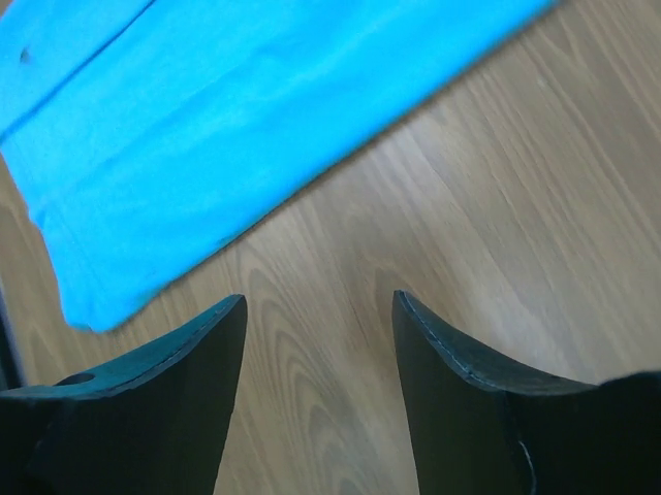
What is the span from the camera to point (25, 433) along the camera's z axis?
4.8 centimetres

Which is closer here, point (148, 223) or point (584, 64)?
point (584, 64)

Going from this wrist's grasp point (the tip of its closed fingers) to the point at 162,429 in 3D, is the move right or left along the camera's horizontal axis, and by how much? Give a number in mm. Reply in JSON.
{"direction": "left", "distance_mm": 28}

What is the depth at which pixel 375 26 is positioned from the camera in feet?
0.761

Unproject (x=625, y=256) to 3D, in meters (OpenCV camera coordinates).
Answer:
(0.146, 0.003, 0.201)

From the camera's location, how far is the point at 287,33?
247mm

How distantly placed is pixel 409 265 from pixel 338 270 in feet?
0.131

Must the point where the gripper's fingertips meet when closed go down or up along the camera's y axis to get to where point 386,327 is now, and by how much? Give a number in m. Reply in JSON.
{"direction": "down", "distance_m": 0.023}

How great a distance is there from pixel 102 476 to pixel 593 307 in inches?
8.56

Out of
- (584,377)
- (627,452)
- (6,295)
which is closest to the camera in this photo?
(627,452)

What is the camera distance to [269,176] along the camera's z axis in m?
0.243

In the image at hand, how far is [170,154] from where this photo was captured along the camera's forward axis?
26.2 centimetres

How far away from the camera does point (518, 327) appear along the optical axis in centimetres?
20.9

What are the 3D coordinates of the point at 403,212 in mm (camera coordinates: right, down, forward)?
(39, -21, 227)

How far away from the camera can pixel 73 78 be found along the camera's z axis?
285 mm

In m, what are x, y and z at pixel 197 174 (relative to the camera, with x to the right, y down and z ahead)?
(-0.085, -0.048, 0.257)

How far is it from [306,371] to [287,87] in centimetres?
16.8

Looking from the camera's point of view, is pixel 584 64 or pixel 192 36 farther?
pixel 192 36

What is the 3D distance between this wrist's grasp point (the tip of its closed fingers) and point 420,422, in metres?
0.057

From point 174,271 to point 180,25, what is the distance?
163mm

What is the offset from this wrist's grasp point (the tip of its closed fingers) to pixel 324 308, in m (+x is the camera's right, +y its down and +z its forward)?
(0.001, 0.014, 0.084)

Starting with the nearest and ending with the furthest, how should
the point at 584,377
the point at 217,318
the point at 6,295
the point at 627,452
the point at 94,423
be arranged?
the point at 627,452, the point at 94,423, the point at 217,318, the point at 584,377, the point at 6,295

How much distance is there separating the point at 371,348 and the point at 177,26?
24.2cm

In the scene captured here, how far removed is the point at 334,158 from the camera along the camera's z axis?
234 mm

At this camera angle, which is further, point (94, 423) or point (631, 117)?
point (631, 117)

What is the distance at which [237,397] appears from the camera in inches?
9.49

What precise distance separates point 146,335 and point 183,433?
190 mm
